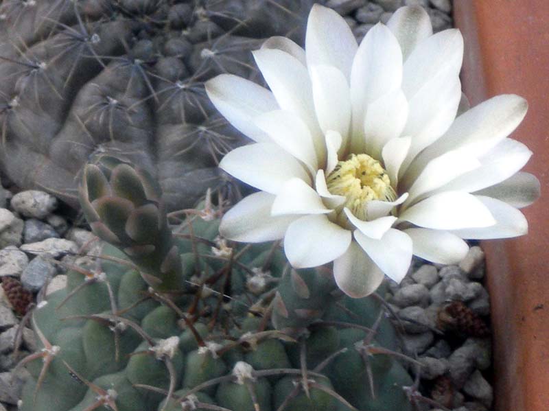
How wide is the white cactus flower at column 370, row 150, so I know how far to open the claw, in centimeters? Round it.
5 cm
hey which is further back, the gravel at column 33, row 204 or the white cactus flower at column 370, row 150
The gravel
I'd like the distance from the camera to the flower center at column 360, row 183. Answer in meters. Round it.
0.15 m
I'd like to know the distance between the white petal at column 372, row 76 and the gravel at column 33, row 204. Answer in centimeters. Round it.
10 cm
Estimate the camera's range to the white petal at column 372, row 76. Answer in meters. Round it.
0.15 m
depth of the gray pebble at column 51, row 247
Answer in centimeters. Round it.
22 cm
